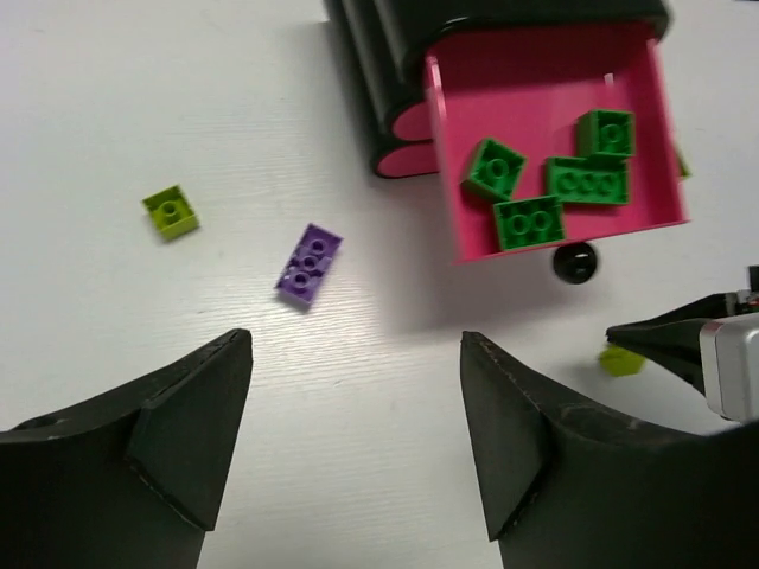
(1) If I put my fingers on the left side of the lime lego at (172, 211), from the camera's view, are they between the lime lego at (172, 211) and the purple lego at (310, 263)?
[a] yes
[b] no
Solution: [b] no
(2) Suppose this picture is shown in an ordinary, unmirrored preview. Does the purple lego at (310, 263) appear on the left or right side of the lime lego at (172, 211)?
[a] left
[b] right
Solution: [b] right
